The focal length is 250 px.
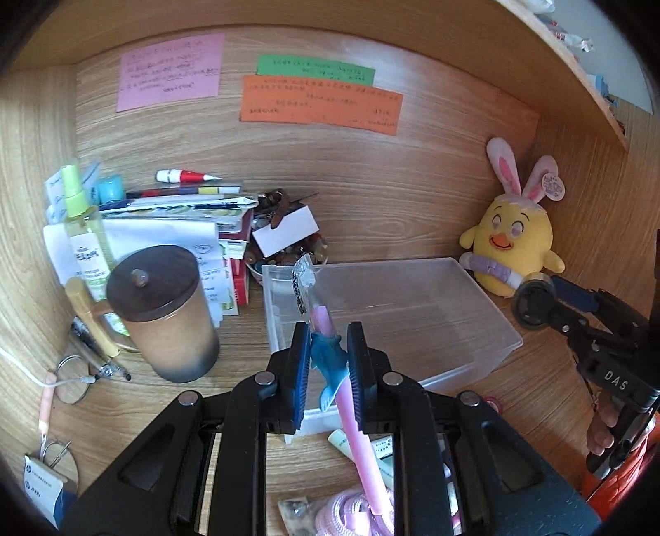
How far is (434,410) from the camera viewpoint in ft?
0.204

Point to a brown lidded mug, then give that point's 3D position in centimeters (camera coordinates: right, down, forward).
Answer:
(165, 313), at (-11.9, 3.4, 15.4)

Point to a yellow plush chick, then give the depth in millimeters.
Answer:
(512, 243), 328 millimeters

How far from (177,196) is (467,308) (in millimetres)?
373

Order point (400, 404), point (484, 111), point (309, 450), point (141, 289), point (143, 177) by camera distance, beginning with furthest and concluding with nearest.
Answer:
point (484, 111)
point (143, 177)
point (309, 450)
point (141, 289)
point (400, 404)

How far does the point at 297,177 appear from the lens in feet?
1.065

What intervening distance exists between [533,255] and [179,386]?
0.509 metres

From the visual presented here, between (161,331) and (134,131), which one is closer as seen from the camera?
(161,331)

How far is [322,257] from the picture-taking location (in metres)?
0.322

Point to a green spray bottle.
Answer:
[85,239]

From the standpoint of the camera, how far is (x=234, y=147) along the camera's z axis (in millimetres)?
279

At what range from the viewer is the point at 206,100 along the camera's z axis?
9.10 inches

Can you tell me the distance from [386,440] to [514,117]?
1.741ft

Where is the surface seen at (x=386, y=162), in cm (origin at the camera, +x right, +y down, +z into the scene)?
(8.1, -15.1, 33.7)

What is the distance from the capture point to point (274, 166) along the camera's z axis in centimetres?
30.8

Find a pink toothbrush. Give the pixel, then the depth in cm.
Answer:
(359, 445), 10.1 cm

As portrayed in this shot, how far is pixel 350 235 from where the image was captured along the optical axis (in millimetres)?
397

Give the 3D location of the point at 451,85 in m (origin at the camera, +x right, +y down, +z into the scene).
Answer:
(0.180, -0.270, 0.272)

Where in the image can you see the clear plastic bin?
[474, 330]

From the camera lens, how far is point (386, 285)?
1.052ft

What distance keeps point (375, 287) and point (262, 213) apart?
16.6 cm

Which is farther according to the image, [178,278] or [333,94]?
[333,94]
